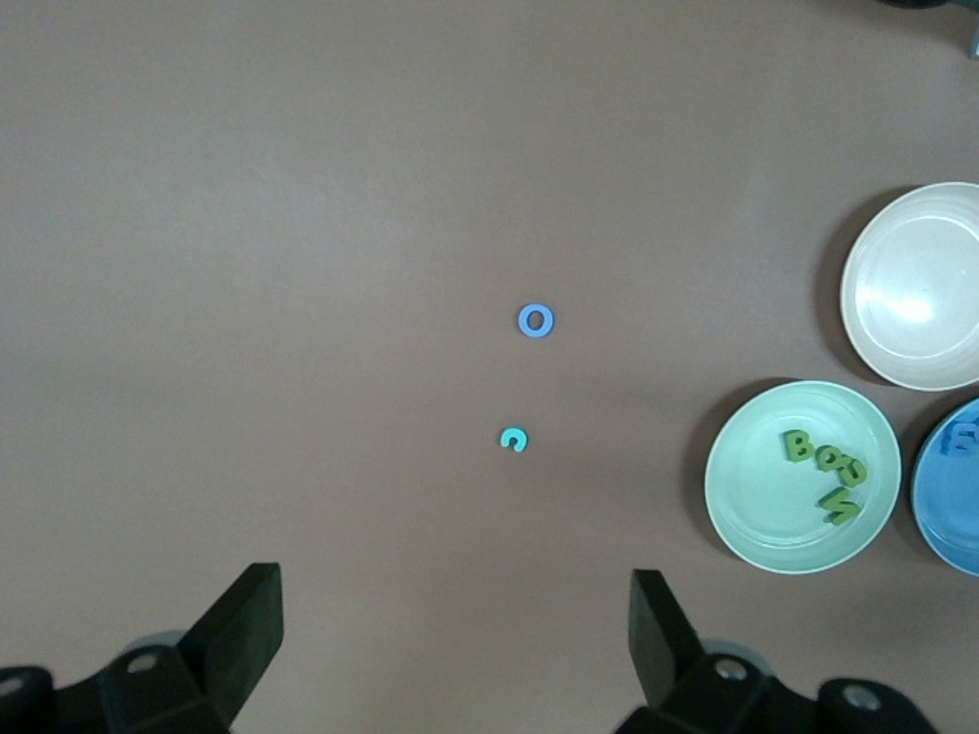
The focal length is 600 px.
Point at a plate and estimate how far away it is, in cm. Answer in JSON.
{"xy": [773, 505], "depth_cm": 60.7}
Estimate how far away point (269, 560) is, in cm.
60.2
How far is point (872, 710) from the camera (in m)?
0.09
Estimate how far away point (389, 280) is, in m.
0.57
